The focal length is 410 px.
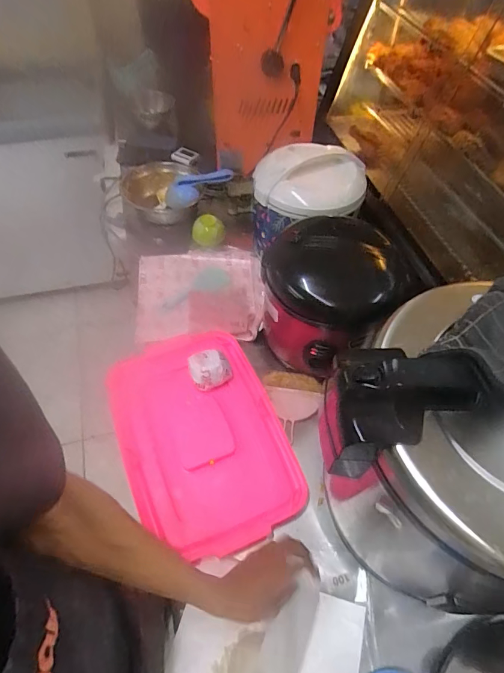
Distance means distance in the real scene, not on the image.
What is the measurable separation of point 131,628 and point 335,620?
32.7 cm

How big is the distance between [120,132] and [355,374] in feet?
4.67

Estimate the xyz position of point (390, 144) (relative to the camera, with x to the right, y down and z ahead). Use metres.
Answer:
(0.379, -0.521, 1.130)

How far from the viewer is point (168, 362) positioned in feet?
2.83

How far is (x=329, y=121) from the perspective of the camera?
122.6cm

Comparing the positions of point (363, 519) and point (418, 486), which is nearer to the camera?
point (418, 486)

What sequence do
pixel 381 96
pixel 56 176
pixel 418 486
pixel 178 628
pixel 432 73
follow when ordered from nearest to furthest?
pixel 418 486 < pixel 178 628 < pixel 432 73 < pixel 381 96 < pixel 56 176

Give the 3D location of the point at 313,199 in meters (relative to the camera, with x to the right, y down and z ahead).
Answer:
(0.129, -0.284, 0.860)

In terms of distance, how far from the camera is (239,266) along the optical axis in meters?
1.03

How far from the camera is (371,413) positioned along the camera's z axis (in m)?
0.41

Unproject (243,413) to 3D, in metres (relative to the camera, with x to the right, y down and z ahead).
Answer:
(-0.016, 0.155, 0.803)

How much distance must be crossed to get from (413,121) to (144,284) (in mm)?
787

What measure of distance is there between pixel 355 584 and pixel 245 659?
20.2cm

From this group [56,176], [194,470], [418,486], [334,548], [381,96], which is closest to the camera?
[418,486]

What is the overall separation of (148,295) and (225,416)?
14.57 inches

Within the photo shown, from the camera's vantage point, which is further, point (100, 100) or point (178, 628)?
point (100, 100)

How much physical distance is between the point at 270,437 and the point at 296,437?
0.05 meters

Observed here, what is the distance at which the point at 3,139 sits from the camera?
156.3cm

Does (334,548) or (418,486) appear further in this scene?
(334,548)

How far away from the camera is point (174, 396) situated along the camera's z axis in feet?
2.70

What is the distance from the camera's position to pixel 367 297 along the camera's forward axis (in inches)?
26.66

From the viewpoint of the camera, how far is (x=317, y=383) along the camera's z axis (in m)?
0.82

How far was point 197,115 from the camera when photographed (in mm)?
1375
